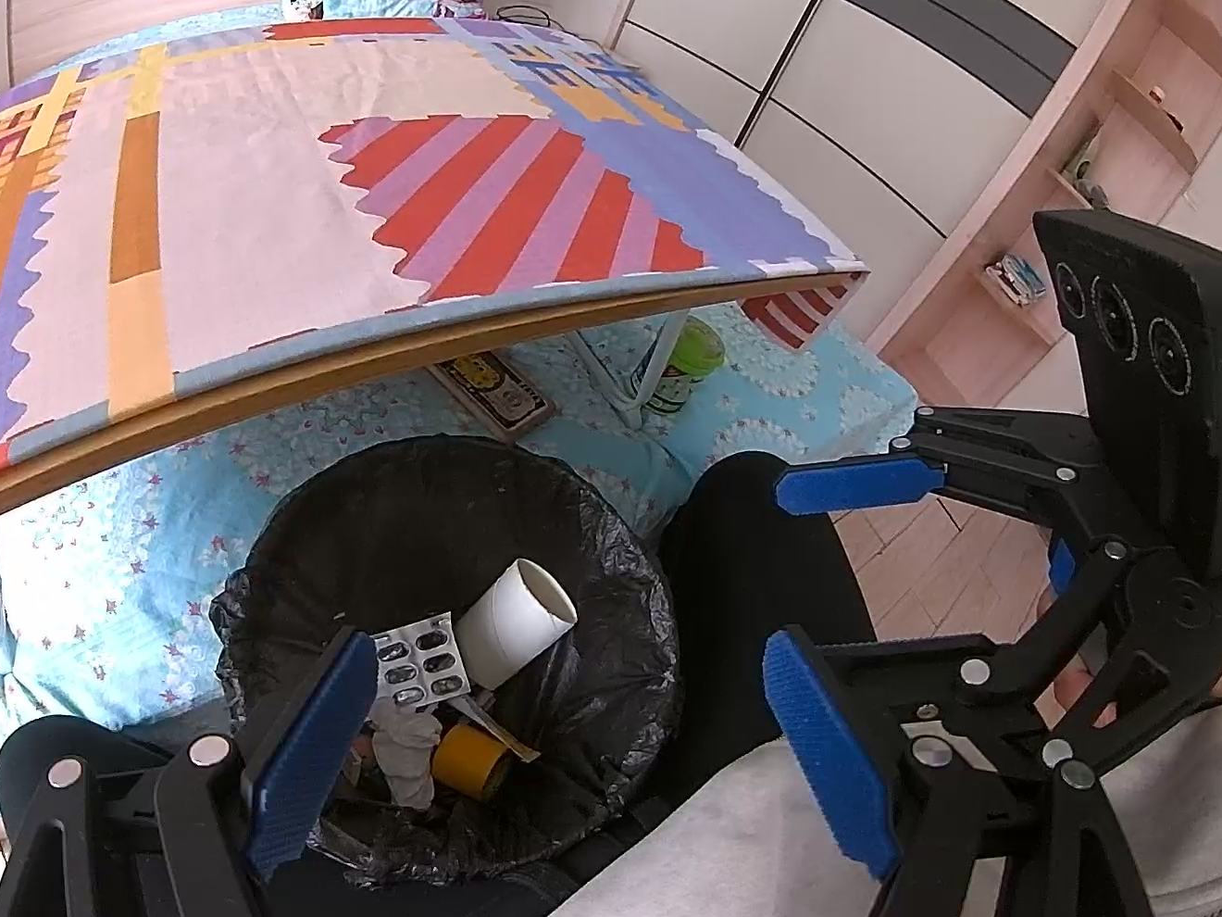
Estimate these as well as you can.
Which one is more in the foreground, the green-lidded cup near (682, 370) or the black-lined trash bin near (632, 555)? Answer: The black-lined trash bin is closer.
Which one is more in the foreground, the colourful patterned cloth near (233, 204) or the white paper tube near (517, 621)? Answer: The colourful patterned cloth is closer.
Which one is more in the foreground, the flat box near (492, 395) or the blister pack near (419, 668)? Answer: The blister pack is closer.
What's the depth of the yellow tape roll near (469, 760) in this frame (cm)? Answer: It's about 34.2 cm away.
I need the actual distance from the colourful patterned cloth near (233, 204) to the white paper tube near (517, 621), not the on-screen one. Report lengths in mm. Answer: 297 mm or so.
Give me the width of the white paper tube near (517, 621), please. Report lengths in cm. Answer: Around 5.5 cm across.
